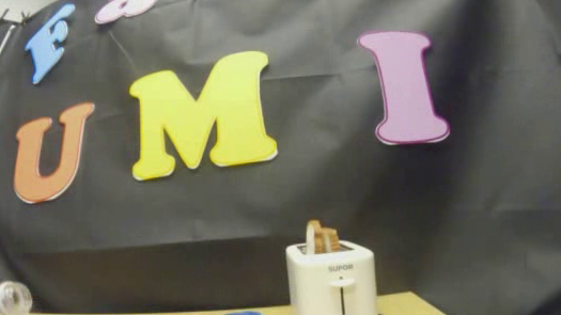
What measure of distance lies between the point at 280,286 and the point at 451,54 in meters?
0.738

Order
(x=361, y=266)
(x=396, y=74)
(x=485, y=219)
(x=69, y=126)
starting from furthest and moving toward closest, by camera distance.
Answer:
(x=69, y=126)
(x=396, y=74)
(x=485, y=219)
(x=361, y=266)

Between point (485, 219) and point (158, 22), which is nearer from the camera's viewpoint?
point (485, 219)

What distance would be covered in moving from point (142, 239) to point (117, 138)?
320 millimetres

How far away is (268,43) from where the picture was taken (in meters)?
0.859

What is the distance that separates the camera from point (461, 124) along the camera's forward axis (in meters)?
0.704

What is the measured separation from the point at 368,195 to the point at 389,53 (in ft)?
1.249

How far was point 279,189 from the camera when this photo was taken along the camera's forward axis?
0.767m

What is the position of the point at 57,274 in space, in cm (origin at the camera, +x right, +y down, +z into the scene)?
(-65.6, 32.0, 82.3)

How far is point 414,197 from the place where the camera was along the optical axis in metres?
0.720

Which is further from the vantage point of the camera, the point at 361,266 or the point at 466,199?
the point at 466,199

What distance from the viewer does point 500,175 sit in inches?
25.99

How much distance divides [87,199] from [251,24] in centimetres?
67.4

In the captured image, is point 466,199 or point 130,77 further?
point 130,77

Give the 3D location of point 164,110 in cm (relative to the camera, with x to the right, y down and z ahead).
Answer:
(-29.0, -15.4, 87.4)

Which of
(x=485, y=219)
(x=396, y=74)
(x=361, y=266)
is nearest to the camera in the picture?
(x=361, y=266)

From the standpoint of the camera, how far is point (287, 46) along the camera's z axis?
84.4cm

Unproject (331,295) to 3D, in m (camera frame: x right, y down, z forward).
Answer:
(0.075, 0.221, 0.465)

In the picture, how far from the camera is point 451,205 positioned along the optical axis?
2.289ft

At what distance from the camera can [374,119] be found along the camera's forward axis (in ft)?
2.459

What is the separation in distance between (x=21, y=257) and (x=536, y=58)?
5.077ft

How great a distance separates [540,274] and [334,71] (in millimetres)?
688

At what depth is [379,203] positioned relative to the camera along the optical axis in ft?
2.392
